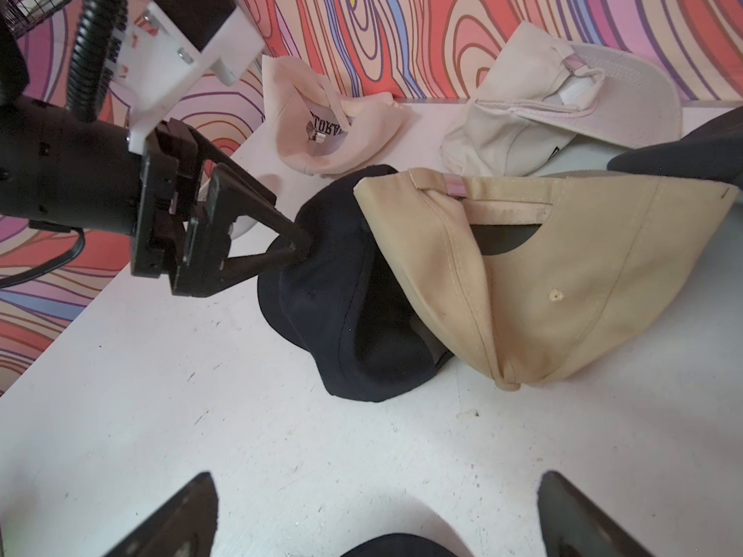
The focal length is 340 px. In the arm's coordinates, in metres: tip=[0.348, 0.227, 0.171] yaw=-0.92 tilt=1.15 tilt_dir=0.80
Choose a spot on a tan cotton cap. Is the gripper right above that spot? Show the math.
Tan cotton cap: pixel (534, 308)
Where the gripper would land: (462, 540)
Error right in the picture ≈ 0.075 m
Error up in the picture ≈ 0.125 m
Picture right, in the arm's axes = (cos(yaw), sin(yaw)) = (cos(-0.92), sin(-0.92)) = (0.606, -0.796)
Picture up, in the arm's axes = (-sin(yaw), cos(yaw)) = (0.796, 0.606)
Move = error right × picture right + error up × picture up = 0.075 × (0.606, -0.796) + 0.125 × (0.796, 0.606) = (0.145, 0.016) m
New position = tip + move = (0.348, 0.227) + (0.145, 0.016) = (0.493, 0.243) m
Length of the move = √(0.145² + 0.016²) = 0.146 m
Lined up (within 0.02 m)? 0.146 ≥ 0.02, so no
